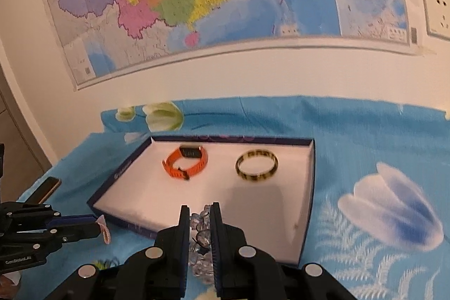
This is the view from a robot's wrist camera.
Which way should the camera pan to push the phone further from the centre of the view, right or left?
right
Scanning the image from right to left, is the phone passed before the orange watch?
no
